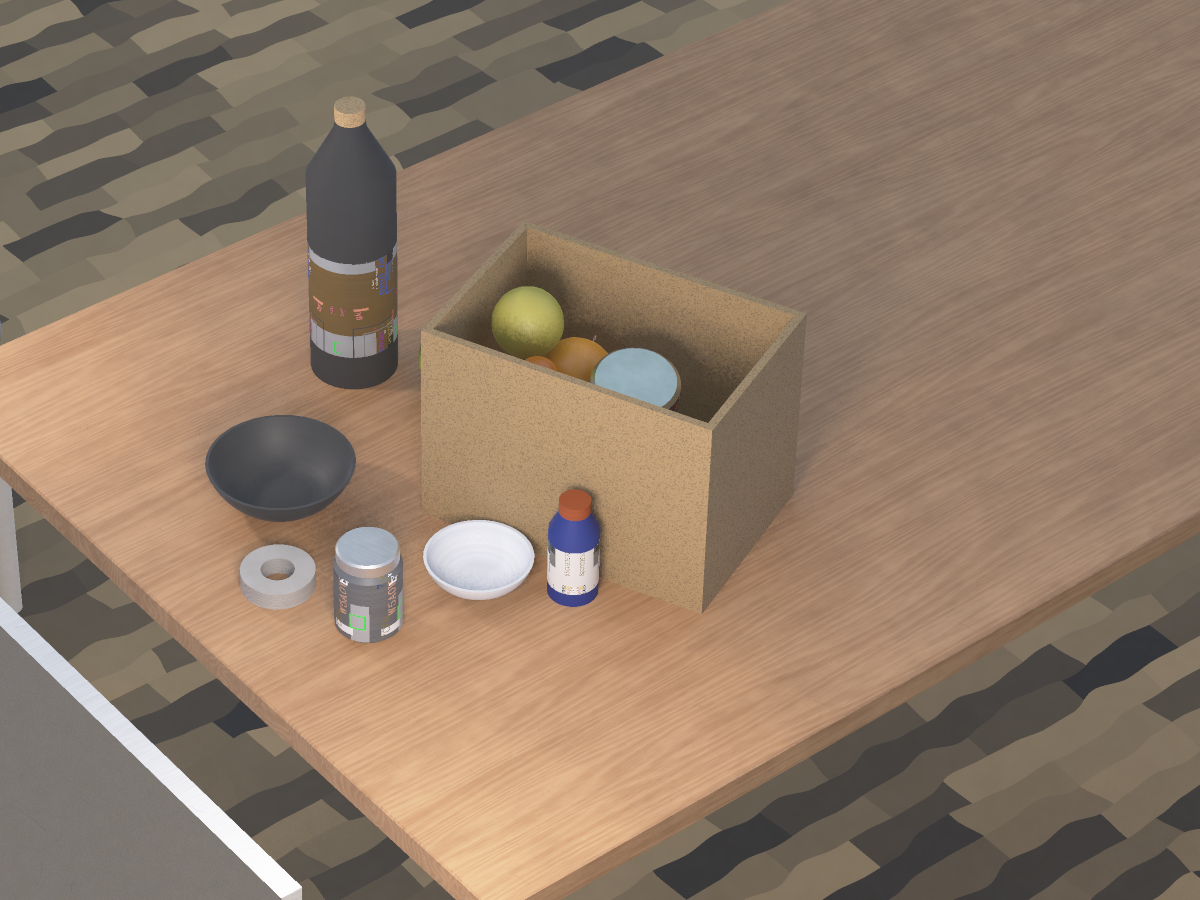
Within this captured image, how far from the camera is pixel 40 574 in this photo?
4991 mm

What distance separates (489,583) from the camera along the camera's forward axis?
356.6 cm

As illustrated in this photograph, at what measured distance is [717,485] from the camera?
3.469 meters

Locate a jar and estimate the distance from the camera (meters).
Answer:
[368,585], 3.451 meters

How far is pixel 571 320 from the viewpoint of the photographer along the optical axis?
3683 mm

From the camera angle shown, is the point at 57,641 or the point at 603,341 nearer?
the point at 603,341

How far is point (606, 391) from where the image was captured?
135.73 inches

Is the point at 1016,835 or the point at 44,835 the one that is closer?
the point at 44,835

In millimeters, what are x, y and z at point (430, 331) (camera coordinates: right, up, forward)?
(-156, 109, 3510)

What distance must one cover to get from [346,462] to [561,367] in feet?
0.784

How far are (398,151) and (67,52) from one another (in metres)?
0.585

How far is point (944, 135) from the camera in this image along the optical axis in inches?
164.19

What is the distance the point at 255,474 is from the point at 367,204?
28.3 centimetres

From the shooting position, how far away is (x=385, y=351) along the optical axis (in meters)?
3.783

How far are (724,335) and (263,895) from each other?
0.825 meters

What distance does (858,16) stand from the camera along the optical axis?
171.37 inches

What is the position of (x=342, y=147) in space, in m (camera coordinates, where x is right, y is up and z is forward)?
(-0.246, 0.289, 3.639)

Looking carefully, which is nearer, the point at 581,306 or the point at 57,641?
the point at 581,306
